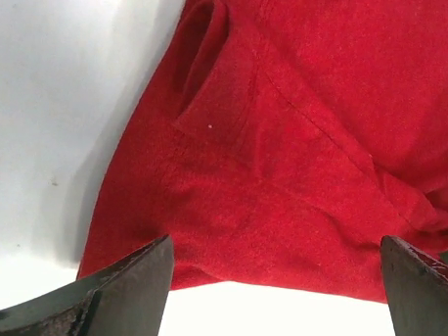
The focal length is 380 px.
Operator: so is the red cloth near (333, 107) left of the tool tip or what
Reply YES or NO.
Robot: NO.
Operator: For this image, determine the depth of the red cloth. (in cm)
Robot: 19.7
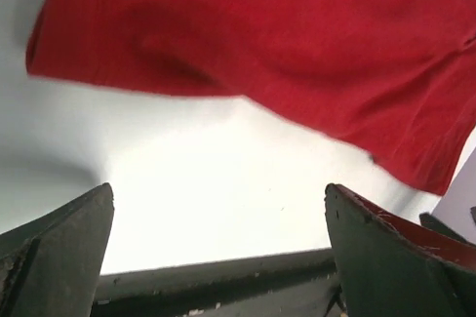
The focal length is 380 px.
Operator: so is the red cloth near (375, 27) left of the tool tip or what
Reply YES or NO.
Robot: NO.
Operator: For this image, determine the depth of the red cloth. (in cm)
Robot: 21.4
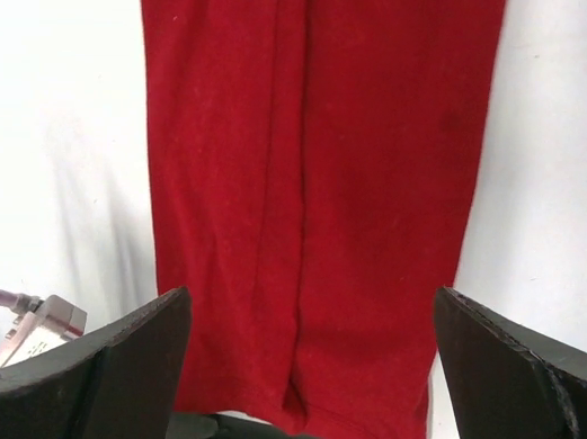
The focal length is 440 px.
Operator: For this image, determine the depth of the red cloth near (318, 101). (in cm)
Robot: 24.5
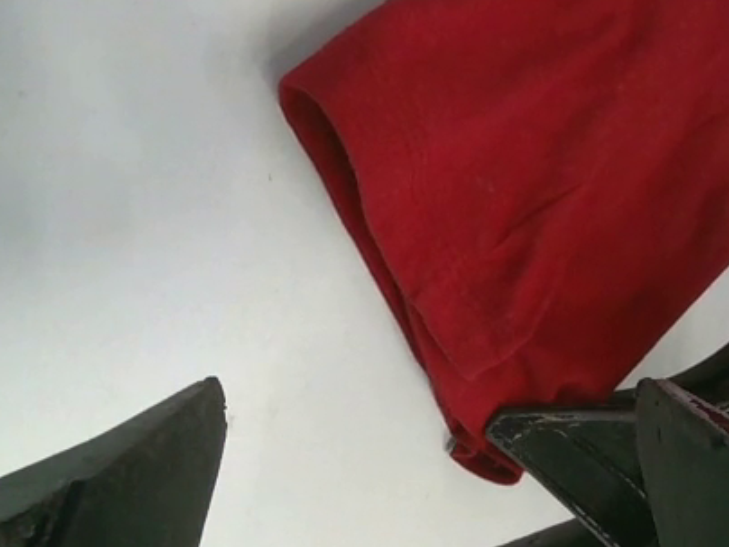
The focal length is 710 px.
Operator: For this image, determine the depth of the red cloth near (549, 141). (in cm)
Robot: 25.3
